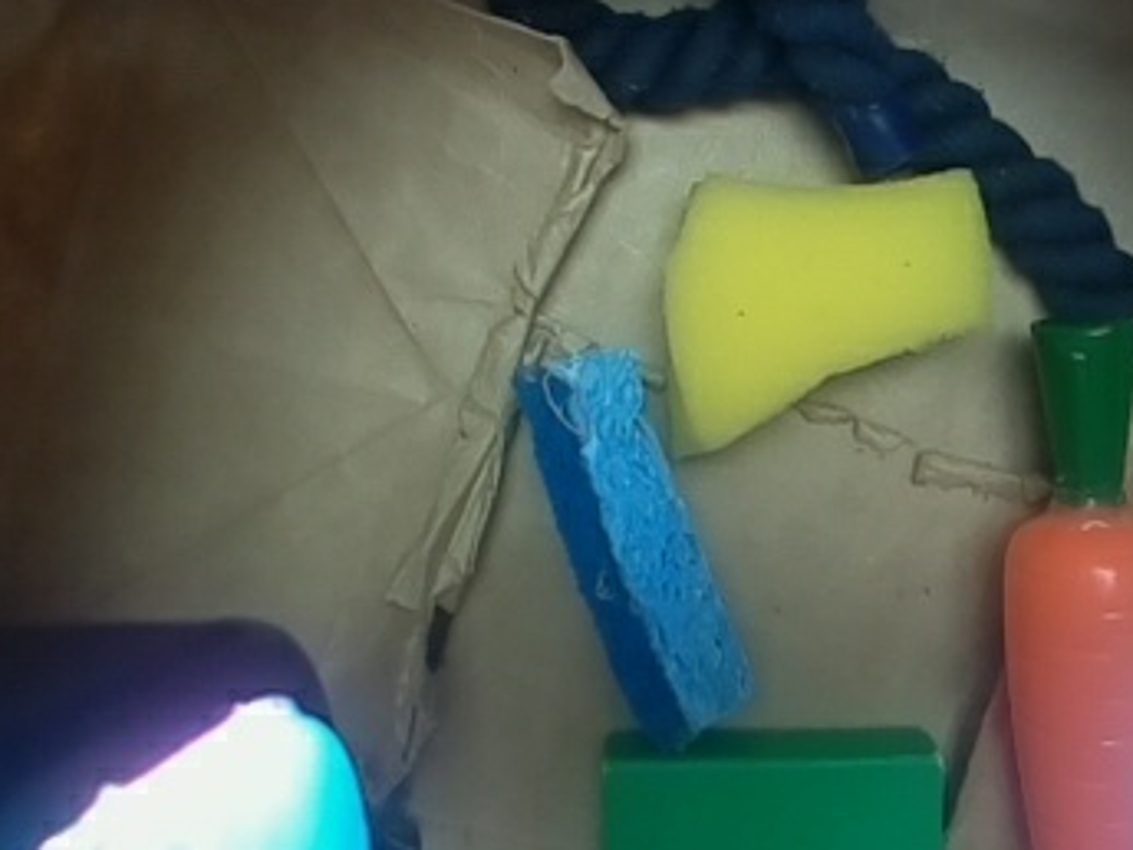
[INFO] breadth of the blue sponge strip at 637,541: 0.8 inches
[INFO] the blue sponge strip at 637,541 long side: 2.6 inches
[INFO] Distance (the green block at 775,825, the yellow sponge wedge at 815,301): 3.7 inches
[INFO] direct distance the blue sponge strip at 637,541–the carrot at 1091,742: 3.2 inches
